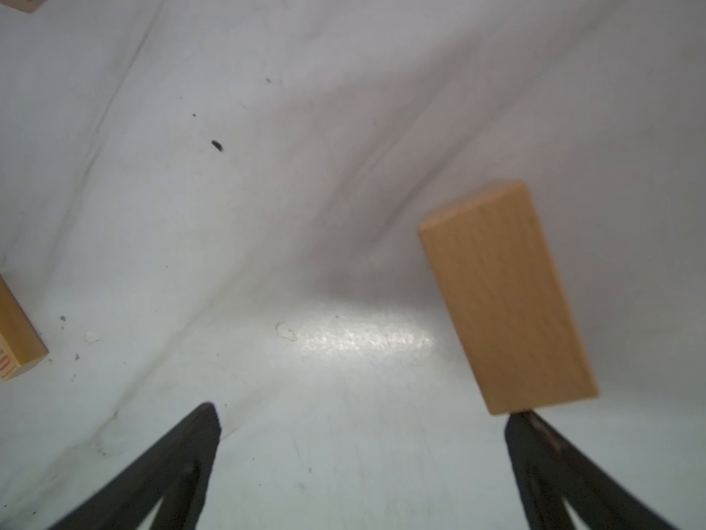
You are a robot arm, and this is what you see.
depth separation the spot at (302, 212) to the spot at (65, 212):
4.3 centimetres
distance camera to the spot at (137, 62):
12.9 centimetres
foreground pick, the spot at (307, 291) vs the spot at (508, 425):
the spot at (508, 425)
